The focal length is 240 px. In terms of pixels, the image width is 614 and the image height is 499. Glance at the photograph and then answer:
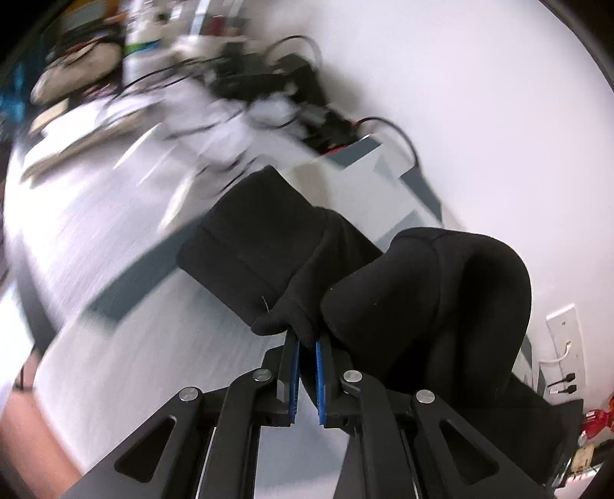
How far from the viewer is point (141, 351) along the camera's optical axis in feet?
0.369

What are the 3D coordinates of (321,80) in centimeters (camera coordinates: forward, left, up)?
(34.8, -2.6, 34.5)

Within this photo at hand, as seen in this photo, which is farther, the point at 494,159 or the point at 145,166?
the point at 494,159

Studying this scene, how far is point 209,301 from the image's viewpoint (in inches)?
5.60

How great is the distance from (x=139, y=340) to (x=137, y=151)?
164 millimetres

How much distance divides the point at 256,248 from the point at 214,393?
3.11 inches

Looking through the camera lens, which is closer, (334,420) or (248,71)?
(334,420)

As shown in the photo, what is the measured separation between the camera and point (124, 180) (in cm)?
14.2

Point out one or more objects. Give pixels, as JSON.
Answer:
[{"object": "black garment", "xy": [422, 291]}]

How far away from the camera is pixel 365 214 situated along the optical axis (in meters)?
0.236

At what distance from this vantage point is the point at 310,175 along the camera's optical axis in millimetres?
225

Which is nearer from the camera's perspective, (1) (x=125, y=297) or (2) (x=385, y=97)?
(1) (x=125, y=297)

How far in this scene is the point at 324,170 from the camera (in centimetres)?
23.7

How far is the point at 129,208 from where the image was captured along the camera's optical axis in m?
0.138

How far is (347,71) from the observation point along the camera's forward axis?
310 millimetres

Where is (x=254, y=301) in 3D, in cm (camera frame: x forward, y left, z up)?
(12.2, 2.8, -2.1)

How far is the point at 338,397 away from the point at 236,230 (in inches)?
3.84

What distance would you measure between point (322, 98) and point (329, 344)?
1.270 ft
